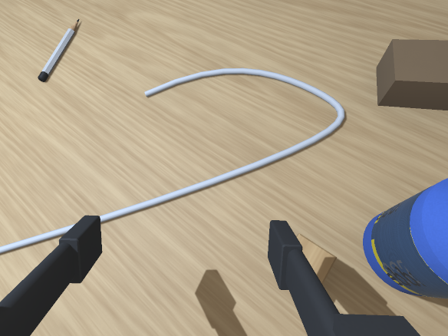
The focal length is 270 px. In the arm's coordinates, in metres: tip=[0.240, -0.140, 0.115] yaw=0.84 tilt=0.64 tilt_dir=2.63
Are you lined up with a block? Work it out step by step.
Block: pixel (413, 74)
Where the gripper would land, going straight down: (210, 252)
Gap right in the picture ~ 0.146 m
Gap up in the picture ~ 0.116 m
Picture right, in the arm's axes = (cos(yaw), sin(yaw)) = (cos(0.84), sin(0.84)) = (0.667, 0.745)
Picture up, in the arm's axes = (-sin(yaw), cos(yaw)) = (-0.745, 0.667)
Move = gap right * picture right + gap up * picture up = 0.146 * (0.667, 0.745) + 0.116 * (-0.745, 0.667) = (0.011, 0.186) m
New position = tip + move = (0.240, -0.140) + (0.011, 0.186) = (0.251, 0.046) m
Length of the move = sqrt(0.011**2 + 0.186**2) = 0.186 m
Lined up (within 0.02 m)? 0.186 >= 0.02, so no
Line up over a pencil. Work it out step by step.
Pencil: pixel (57, 53)
Where the gripper would land, going straight down: (210, 252)
Gap right in the picture ~ -0.172 m
Gap up in the picture ~ 0.204 m
Picture right, in the arm's axes = (cos(yaw), sin(yaw)) = (cos(0.84), sin(0.84)) = (0.667, 0.745)
Picture up, in the arm's axes = (-sin(yaw), cos(yaw)) = (-0.745, 0.667)
Move = gap right * picture right + gap up * picture up = -0.172 * (0.667, 0.745) + 0.204 * (-0.745, 0.667) = (-0.267, 0.008) m
New position = tip + move = (0.240, -0.140) + (-0.267, 0.008) = (-0.027, -0.132) m
Length of the move = sqrt((-0.267)**2 + 0.008**2) = 0.267 m
Lined up already (within 0.02 m)? 0.267 >= 0.02, so no
